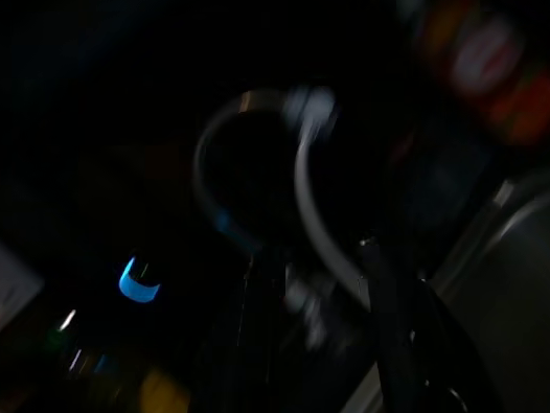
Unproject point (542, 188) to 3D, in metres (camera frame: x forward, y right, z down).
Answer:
(0.448, 0.287, -0.019)

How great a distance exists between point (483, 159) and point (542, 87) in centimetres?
11.8

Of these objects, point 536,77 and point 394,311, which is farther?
point 536,77

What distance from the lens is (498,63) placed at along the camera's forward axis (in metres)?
0.472

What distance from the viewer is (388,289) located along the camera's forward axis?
8.5cm

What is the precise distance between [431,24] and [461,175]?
0.195 metres

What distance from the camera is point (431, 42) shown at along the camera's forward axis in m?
0.479

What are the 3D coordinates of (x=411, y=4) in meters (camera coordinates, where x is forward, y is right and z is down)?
(0.491, 0.162, -0.239)

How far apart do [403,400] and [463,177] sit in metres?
0.540

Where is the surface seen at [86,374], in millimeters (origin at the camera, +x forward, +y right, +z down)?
(443, -192, 172)

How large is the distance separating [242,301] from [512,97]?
500 mm

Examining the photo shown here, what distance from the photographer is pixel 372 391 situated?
1.412 ft

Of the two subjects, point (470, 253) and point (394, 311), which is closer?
point (394, 311)

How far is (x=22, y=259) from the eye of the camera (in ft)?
1.581

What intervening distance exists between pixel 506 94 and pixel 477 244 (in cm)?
17.4

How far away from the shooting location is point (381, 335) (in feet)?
0.255

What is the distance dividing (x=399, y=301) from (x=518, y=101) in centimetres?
48.6

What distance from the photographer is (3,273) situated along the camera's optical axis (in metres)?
0.475

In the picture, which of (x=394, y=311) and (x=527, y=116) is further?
(x=527, y=116)

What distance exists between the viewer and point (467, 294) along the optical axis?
1.532 feet

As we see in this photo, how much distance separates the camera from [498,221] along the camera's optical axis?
19.37 inches
